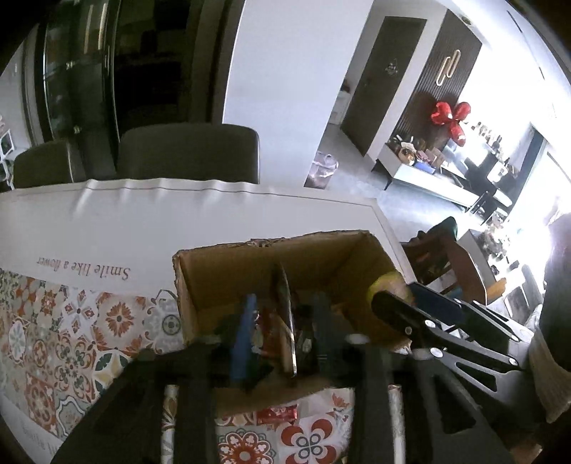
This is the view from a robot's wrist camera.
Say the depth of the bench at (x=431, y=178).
~200.4 centimeters.
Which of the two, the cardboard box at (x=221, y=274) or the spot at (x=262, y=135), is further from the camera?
The spot at (x=262, y=135).
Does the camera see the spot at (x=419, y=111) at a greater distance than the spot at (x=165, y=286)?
Yep.
